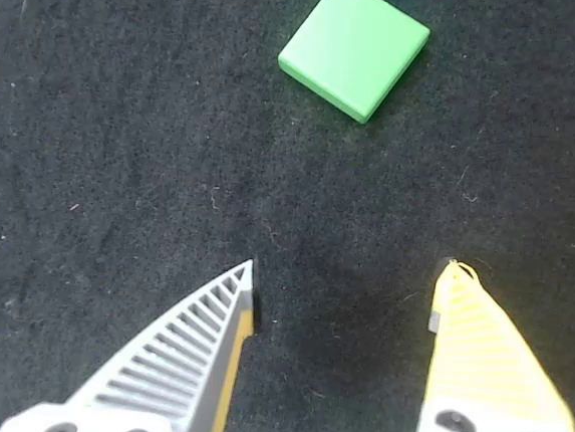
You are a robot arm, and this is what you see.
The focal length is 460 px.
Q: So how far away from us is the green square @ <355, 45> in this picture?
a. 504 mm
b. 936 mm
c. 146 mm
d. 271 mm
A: c
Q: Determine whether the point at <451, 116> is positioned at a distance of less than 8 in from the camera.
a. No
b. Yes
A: b
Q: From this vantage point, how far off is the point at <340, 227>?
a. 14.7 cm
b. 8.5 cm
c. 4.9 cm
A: a
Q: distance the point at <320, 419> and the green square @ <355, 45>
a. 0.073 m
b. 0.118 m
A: b
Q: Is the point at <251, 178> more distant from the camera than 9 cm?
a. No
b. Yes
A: b
